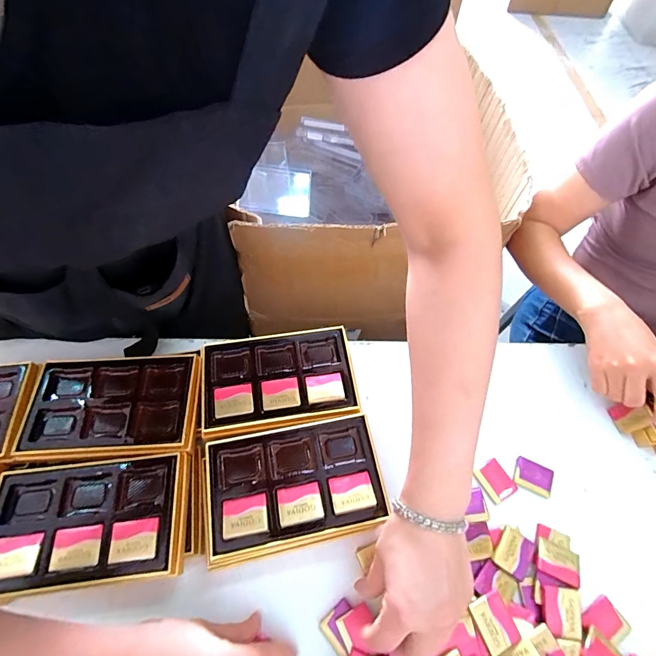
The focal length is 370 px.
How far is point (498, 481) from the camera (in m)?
0.406
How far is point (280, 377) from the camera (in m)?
0.400
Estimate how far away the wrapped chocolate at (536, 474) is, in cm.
41.4
